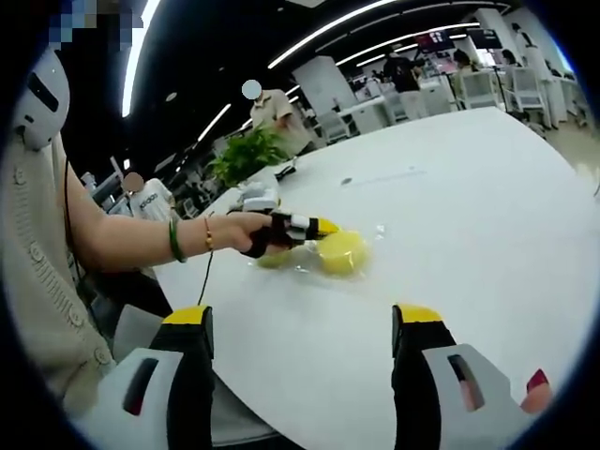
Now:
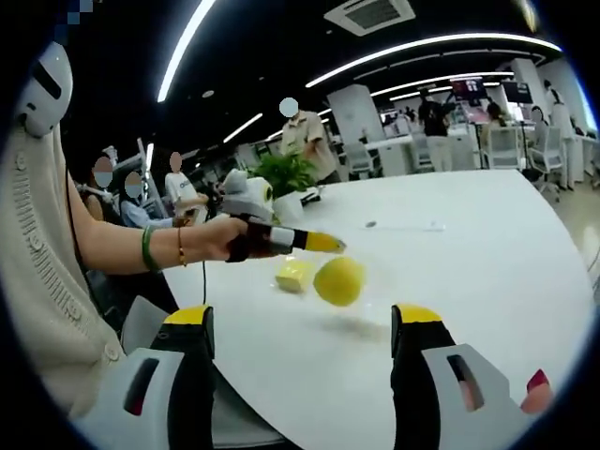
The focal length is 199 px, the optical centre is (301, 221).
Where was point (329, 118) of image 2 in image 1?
[299, 95]
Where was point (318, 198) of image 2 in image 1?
[293, 169]
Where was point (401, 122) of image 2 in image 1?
[372, 85]
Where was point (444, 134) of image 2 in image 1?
[416, 88]
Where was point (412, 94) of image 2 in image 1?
[379, 56]
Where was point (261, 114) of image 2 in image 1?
[229, 105]
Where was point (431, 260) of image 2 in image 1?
[417, 203]
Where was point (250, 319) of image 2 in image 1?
[234, 304]
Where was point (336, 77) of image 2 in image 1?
[297, 52]
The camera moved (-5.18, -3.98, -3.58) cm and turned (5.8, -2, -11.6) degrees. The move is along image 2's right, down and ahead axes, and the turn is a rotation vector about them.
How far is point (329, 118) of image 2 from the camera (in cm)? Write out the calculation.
In image 1: (299, 95)
Lens distortion: too large to triangulate
Depth by eye ≈ 545.7 cm
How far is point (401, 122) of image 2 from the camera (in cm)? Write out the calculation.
In image 1: (372, 85)
Lens distortion: too large to triangulate
Depth by eye ≈ 455.4 cm
